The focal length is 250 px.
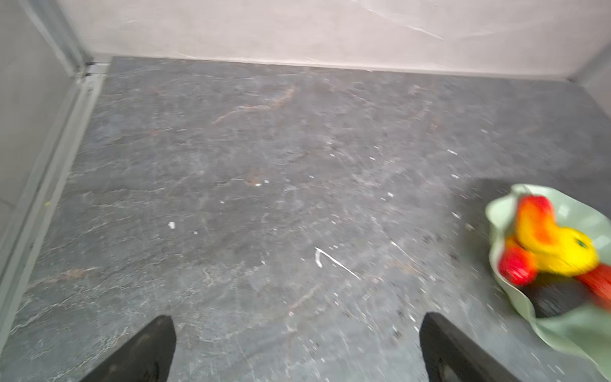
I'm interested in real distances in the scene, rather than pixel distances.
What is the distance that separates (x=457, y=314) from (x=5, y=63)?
71.5cm

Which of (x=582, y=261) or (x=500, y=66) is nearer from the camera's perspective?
(x=582, y=261)

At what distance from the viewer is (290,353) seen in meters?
0.299

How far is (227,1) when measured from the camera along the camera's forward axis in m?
0.447

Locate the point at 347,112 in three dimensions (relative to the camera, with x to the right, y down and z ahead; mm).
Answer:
(80, -144, 498)

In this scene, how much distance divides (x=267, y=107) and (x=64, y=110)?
341 millimetres

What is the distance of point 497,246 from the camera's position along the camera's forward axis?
1.216 feet

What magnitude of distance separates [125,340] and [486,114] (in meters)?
0.726

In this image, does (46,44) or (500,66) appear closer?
(46,44)

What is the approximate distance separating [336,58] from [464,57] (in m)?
0.317

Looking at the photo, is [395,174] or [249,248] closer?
[249,248]

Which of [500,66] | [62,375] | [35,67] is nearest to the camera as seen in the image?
[62,375]

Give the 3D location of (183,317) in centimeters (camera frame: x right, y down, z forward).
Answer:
(-14.4, 14.0, 29.8)

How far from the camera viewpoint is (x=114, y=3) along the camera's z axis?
0.423m

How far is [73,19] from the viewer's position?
432 millimetres

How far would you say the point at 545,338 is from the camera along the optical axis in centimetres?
31.6

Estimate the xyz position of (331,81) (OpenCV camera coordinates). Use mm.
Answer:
(54, -215, 535)

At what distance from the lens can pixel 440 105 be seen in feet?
1.804

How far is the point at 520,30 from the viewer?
587mm

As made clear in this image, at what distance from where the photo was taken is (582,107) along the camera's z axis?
62.9 centimetres

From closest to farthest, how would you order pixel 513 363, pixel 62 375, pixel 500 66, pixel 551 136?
pixel 62 375 → pixel 513 363 → pixel 551 136 → pixel 500 66

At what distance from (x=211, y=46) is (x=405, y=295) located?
21.01 inches

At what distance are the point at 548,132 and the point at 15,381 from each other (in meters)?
0.925
